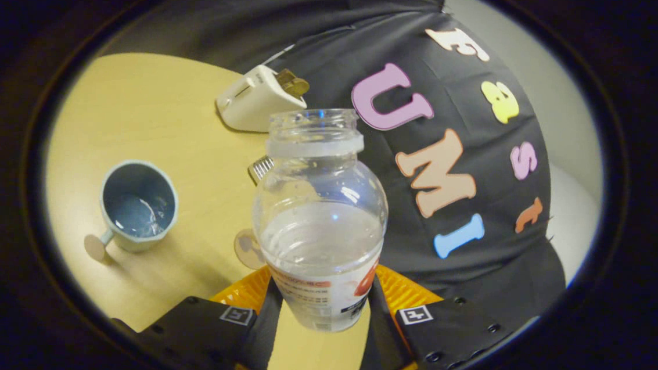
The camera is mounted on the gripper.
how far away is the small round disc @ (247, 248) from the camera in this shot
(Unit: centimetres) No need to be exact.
28 cm
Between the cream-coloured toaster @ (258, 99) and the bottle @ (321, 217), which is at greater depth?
The cream-coloured toaster
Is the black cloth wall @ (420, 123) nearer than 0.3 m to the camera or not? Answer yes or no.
No
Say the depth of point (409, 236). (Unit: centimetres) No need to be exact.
78 cm
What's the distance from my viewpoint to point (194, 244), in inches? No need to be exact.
8 in
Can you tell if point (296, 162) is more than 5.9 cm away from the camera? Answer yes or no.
Yes
